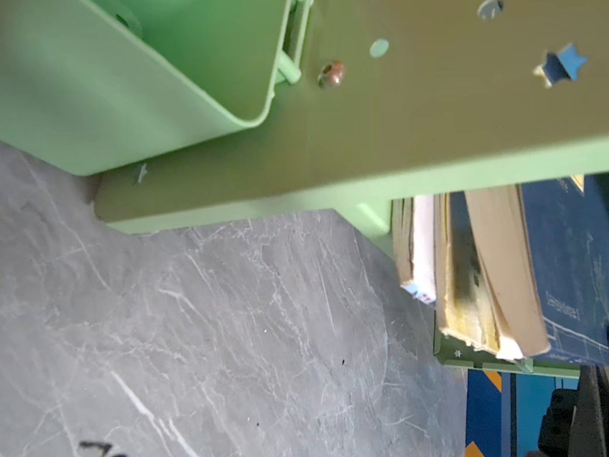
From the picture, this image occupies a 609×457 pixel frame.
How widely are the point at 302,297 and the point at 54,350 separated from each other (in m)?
0.170

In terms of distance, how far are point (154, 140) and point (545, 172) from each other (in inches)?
4.33

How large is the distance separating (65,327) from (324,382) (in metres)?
0.203

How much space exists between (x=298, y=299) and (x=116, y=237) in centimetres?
14.4

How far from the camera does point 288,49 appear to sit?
0.136m

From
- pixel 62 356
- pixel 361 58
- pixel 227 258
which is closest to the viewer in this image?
pixel 361 58

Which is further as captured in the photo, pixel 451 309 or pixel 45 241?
pixel 45 241

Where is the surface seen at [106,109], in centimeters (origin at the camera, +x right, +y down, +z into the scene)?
(-5.6, -3.1, 11.8)

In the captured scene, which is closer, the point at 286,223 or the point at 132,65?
the point at 132,65

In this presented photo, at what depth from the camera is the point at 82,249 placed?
17.8 cm

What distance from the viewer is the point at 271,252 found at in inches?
10.98

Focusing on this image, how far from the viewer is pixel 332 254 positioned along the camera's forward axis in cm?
34.3

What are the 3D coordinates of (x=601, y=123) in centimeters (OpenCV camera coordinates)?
(5.8, -1.9, 7.5)

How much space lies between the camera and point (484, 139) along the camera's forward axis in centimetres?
8.8

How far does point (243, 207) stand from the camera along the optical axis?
0.132 metres

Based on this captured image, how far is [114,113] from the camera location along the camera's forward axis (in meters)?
0.119

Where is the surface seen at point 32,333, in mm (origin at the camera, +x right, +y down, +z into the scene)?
(-105, 39, 160)

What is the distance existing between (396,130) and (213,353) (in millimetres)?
174

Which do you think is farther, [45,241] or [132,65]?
[45,241]

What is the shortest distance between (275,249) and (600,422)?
23.1 cm

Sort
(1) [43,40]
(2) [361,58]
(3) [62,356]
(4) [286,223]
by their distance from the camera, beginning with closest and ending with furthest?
1. (1) [43,40]
2. (2) [361,58]
3. (3) [62,356]
4. (4) [286,223]

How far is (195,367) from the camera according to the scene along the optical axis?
0.718 ft

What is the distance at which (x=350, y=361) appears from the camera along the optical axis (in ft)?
1.155
